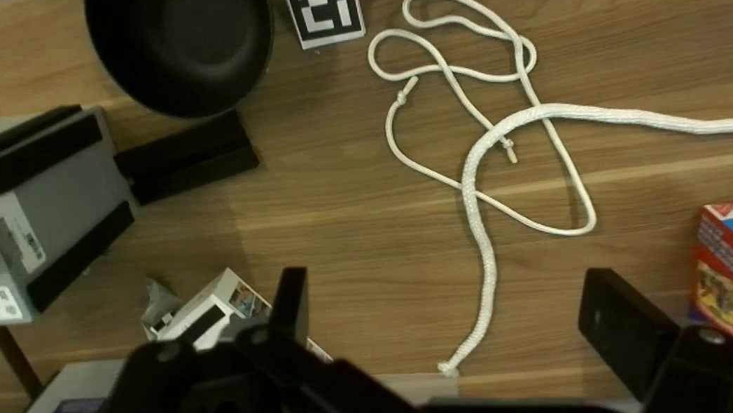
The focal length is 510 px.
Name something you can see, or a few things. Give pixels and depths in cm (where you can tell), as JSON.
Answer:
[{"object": "thick woven white rope", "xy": [470, 184]}, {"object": "string", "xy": [448, 69]}, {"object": "round black pan", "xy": [180, 36], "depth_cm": 52.6}]

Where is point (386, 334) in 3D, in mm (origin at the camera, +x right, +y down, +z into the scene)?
(26, 168, 674)

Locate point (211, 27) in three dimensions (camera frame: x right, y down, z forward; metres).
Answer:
(-0.158, -0.182, 0.521)

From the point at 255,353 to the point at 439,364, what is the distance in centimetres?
61.8

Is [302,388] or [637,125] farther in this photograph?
[637,125]

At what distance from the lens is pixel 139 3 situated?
0.51 metres

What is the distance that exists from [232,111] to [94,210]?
18.2 centimetres

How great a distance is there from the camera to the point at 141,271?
0.67 meters

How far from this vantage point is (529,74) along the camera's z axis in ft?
1.69

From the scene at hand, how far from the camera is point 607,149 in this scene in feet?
1.78

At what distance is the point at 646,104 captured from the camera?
51.9 cm

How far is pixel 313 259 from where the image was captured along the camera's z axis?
0.64 metres

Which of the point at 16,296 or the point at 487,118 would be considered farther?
the point at 487,118

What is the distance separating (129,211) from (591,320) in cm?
57.0

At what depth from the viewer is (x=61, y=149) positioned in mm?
501

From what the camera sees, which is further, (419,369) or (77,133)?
(419,369)

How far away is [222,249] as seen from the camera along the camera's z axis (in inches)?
25.22

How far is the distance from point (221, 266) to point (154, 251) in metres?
0.09
